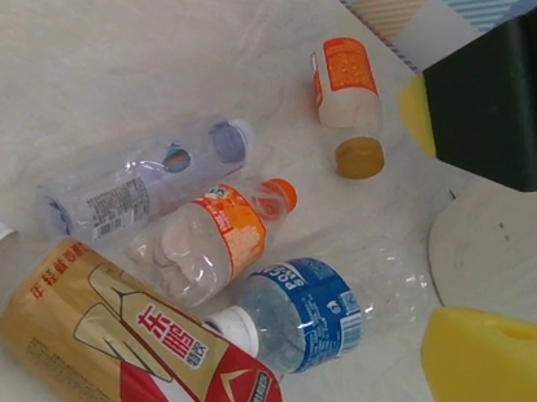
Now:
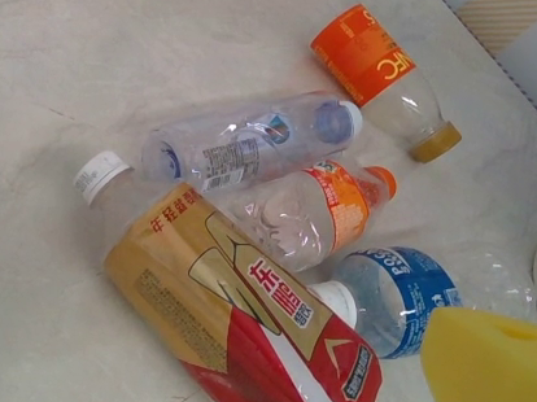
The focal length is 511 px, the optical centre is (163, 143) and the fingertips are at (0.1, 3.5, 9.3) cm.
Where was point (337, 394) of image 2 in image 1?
out of view
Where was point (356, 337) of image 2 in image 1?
[254, 364]
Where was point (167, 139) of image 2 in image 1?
[51, 194]
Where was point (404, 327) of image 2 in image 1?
[303, 340]
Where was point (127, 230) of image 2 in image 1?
[9, 300]
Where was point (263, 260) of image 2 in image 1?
[153, 304]
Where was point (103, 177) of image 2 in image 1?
out of view
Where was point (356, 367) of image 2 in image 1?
[253, 397]
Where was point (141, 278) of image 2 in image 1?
[30, 346]
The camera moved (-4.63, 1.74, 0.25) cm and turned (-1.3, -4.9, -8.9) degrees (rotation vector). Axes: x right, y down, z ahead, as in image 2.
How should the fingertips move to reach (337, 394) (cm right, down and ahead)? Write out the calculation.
Same point in image 1: out of view, so can't triangulate
Depth ≈ 22.5 cm
Right of the camera ≈ 7.7 cm
Down from the camera ≈ 11.2 cm
Offset = (right, down, depth) - fingertips = (7.7, 11.2, 22.5) - (0.1, 3.5, 9.3) = (7.6, 7.7, 13.2) cm
If I closed now, would that point be between the fingertips? no
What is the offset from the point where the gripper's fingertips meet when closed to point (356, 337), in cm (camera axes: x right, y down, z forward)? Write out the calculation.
Same point in image 1: (254, 364)
Lens distortion: small
Corrected for the turn = (254, 364) rotated by (1.3, 4.9, 8.9) degrees = (264, 369)
Disparity in x = 264 - 356 = -92 px
Pixels from centre = 264 - 163 = 101 px
Depth = (focal length * move right - pixels from centre * move ahead) / disparity = (511 * (-4.63) - 101 * 0.25) / (-92) = (-2365.93 - 25.25) / (-92) = -2391.18 / (-92) = 26.0 cm
Right of the camera = (x - centre x) * depth / focal length = (356 - 163) * 26.0 / 511 = 9.8 cm
Down from the camera = (y - centre y) * depth / focal length = (337 - 143) * 26.0 / 511 = 9.9 cm
Offset = (right, down, depth) - fingertips = (9.8, 9.9, 26.0) - (0.1, 3.5, 9.3) = (9.7, 6.4, 16.7) cm
If I closed now, would that point be between the fingertips? no
